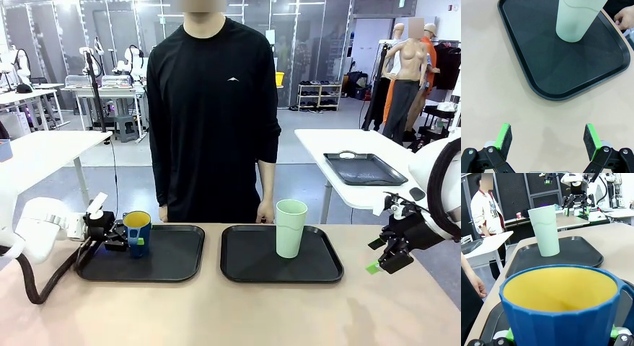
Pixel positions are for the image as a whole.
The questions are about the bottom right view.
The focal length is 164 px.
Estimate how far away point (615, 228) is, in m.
0.78
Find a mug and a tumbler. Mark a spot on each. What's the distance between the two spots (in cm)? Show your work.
Mug: pixel (562, 318), depth ≈ 6.9 cm
Tumbler: pixel (544, 230), depth ≈ 49.2 cm
Offset in the image plane ≈ 15.3 cm
Depth offset = 49.2 - 6.9 = 42.3 cm
Straight-line distance = √(offset in the image plane² + depth offset²) = √(15.3² + 42.3²) = 45.0 cm
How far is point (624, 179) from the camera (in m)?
3.88
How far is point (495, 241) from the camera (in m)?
1.05
